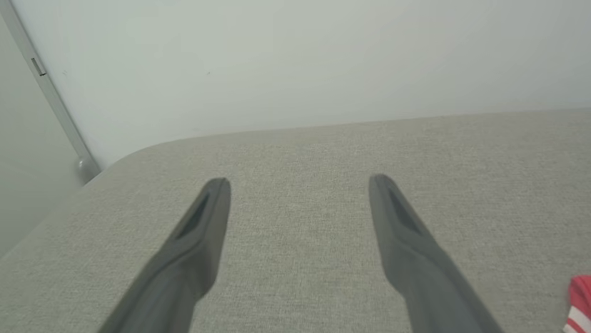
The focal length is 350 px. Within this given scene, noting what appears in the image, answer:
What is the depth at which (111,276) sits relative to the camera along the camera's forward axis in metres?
0.288

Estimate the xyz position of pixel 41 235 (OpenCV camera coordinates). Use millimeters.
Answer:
(-269, 74, 382)

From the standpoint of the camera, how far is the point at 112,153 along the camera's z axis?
0.855 metres

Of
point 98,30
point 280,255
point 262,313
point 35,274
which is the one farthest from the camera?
point 98,30

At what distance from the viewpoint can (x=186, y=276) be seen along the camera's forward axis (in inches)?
3.09

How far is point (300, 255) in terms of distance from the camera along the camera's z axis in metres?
0.263

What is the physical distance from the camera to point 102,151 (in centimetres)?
85.9

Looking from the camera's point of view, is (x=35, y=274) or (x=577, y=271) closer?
(x=577, y=271)

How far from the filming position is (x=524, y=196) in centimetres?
26.7

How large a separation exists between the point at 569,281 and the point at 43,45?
91.6cm

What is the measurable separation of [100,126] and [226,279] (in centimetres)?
70.3

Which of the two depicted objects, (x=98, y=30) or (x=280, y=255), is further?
(x=98, y=30)

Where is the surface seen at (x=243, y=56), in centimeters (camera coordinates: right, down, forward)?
(-9.4, -20.1, 64.5)

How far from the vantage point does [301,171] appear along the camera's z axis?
1.207 feet

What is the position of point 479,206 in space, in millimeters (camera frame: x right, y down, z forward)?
(146, 32, 267)

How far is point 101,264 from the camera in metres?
0.304

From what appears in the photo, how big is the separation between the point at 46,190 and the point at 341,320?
783 mm

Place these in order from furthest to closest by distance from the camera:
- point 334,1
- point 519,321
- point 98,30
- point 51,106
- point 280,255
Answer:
1. point 51,106
2. point 98,30
3. point 334,1
4. point 280,255
5. point 519,321

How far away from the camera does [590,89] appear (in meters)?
0.540

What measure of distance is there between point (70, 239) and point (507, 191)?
0.409 m

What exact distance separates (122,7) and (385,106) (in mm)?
513

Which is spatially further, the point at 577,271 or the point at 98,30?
the point at 98,30

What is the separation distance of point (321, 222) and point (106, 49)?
2.072 feet
